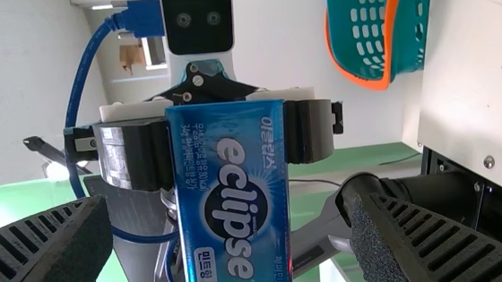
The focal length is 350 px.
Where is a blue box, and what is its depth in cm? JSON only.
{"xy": [231, 182], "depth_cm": 11.7}
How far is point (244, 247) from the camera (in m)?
0.123
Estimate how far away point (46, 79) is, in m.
3.483
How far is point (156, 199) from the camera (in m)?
0.840
